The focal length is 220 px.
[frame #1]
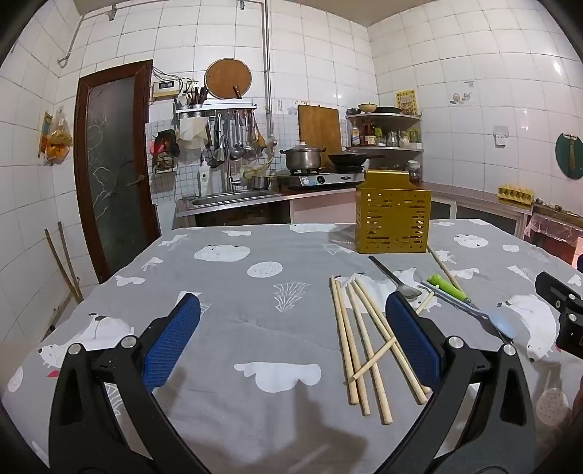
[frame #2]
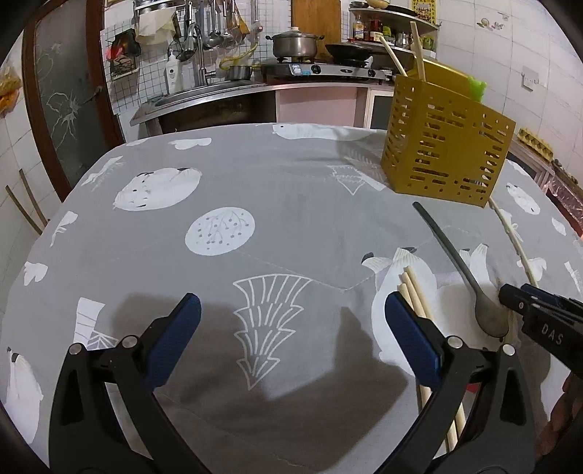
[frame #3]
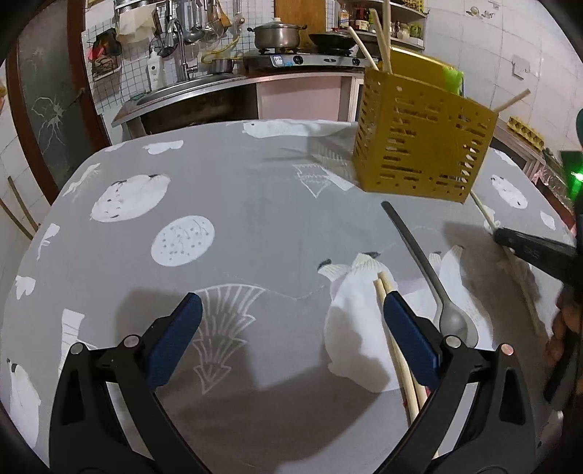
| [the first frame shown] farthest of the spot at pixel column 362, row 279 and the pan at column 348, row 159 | pan at column 348, row 159 |
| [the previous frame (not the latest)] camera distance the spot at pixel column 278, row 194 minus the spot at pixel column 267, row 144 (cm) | -8.3 |
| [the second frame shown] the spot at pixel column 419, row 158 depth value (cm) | 20.3 |
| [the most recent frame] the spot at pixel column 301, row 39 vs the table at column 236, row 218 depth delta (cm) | 95.9 |
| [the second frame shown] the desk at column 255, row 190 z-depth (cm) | 22.8 |
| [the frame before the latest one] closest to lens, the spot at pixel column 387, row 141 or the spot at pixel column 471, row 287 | spot at pixel column 471, row 287 |
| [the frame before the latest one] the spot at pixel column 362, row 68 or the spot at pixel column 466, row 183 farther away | spot at pixel column 362, row 68 |
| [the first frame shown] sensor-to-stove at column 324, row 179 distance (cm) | 138.6 |
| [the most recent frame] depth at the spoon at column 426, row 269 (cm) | 16.2 |
